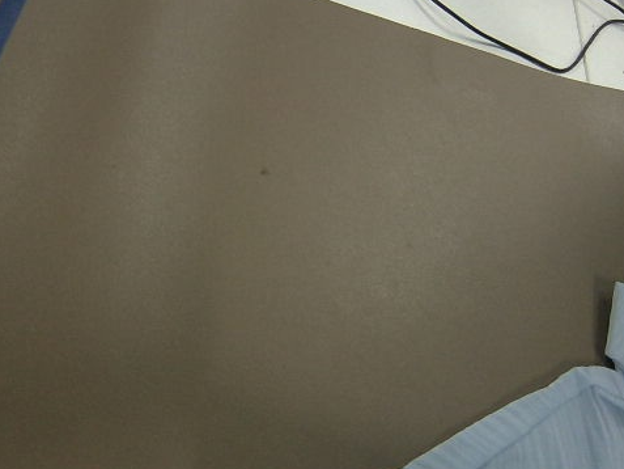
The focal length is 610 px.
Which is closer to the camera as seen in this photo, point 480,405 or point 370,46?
point 480,405

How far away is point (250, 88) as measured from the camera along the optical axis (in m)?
0.282

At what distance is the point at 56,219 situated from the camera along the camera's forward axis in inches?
8.93

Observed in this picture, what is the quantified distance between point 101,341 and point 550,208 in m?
0.221

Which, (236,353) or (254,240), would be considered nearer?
(236,353)

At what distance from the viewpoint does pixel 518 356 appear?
0.864 ft

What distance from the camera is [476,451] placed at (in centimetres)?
23.8

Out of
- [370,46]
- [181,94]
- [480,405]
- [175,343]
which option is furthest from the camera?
[370,46]

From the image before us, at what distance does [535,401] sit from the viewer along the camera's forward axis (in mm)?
256

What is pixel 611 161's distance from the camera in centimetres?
33.8

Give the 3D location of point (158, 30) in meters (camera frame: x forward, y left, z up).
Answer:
(0.280, 0.071, 0.094)

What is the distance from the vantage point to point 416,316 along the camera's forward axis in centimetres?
25.7

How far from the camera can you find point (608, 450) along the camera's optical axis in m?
0.257

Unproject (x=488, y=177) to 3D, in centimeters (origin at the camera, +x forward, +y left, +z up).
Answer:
(30.4, -8.8, 2.8)

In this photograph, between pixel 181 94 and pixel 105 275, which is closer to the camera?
pixel 105 275

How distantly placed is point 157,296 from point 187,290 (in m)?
0.011

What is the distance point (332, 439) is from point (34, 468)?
0.099 meters

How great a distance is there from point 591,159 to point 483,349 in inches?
5.58

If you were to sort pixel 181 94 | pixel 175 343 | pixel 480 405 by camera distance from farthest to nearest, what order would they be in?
1. pixel 181 94
2. pixel 480 405
3. pixel 175 343

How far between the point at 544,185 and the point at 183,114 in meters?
0.185

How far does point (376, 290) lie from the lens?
25.6cm

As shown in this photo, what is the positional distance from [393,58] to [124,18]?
136mm

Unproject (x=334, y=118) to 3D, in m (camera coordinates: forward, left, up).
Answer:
(0.290, -0.011, 0.055)
